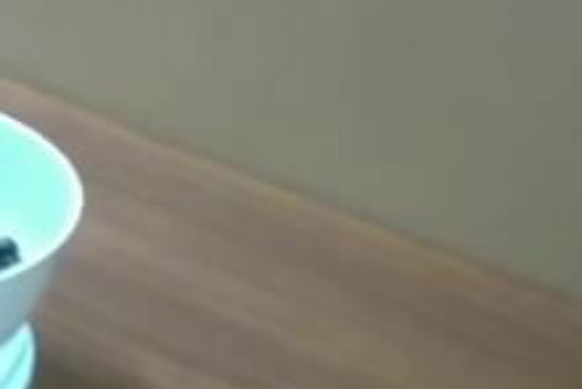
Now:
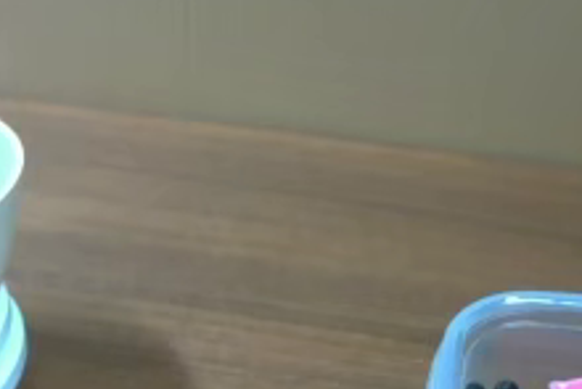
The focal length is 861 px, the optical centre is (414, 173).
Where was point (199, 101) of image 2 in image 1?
[240, 150]
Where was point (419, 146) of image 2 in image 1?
[438, 246]
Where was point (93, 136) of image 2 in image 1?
[132, 160]
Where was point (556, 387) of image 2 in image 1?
out of view
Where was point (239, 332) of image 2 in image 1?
out of view
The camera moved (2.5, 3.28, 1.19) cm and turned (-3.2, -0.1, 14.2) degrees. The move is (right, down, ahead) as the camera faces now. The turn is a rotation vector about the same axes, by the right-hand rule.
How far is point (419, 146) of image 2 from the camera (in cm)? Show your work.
In image 1: (438, 246)
Lens distortion: small
Without the rotation = (438, 246) rotated by (3.2, 0.1, -14.2) degrees = (451, 190)
Shift in y = 190 − 146 = 44 px
Pixels from centre = 190 − 173 = 17 px
Depth = (focal length × move down − pixels from centre × move ahead) / shift = (861 × 3.28 − 17 × 1.19) / 44 = (2824.08 − 20.23) / 44 = 2803.85 / 44 = 63.7 cm
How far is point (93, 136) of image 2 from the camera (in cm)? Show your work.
In image 1: (132, 160)
Lens distortion: small
Without the rotation = (132, 160) rotated by (3.2, 0.1, -14.2) degrees = (133, 182)
Shift in y = 182 − 136 = 46 px
Pixels from centre = 182 − 173 = 9 px
Depth = (focal length × move down − pixels from centre × move ahead) / shift = (861 × 3.28 − 9 × 1.19) / 46 = (2824.08 − 10.71) / 46 = 2813.37 / 46 = 61.2 cm
